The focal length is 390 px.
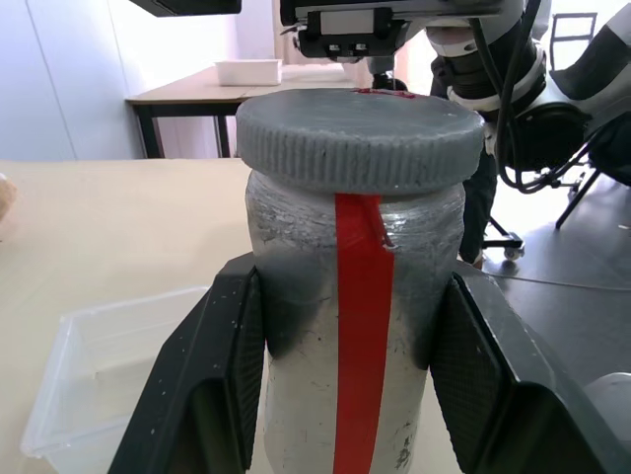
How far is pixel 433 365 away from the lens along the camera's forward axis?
86mm

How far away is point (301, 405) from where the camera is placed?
3.31 inches

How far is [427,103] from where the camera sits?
8.4 centimetres

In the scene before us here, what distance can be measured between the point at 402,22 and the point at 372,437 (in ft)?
0.41

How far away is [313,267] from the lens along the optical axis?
0.07 metres

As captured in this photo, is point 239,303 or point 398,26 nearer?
point 239,303

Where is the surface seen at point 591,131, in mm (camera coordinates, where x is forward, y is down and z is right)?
(320, -88, 230)

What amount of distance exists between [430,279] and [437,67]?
0.29 metres

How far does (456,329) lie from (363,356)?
0.061ft

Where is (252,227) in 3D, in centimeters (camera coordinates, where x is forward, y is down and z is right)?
(7.7, -0.2, -1.3)

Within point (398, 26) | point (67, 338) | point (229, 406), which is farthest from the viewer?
point (67, 338)

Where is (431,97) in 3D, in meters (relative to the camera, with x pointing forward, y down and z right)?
(0.090, -0.033, 0.027)

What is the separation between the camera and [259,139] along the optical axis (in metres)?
0.07

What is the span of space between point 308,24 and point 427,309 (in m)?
0.11

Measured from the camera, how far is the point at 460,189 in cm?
7.3

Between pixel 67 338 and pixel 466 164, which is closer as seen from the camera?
pixel 466 164

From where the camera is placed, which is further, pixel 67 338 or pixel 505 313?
pixel 67 338

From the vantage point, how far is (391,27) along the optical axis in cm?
12.9

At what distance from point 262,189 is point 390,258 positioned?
0.03m

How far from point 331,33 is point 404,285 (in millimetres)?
104

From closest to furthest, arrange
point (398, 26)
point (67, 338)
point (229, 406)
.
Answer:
1. point (229, 406)
2. point (398, 26)
3. point (67, 338)

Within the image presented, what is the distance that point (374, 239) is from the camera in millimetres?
65

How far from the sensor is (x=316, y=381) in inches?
3.11
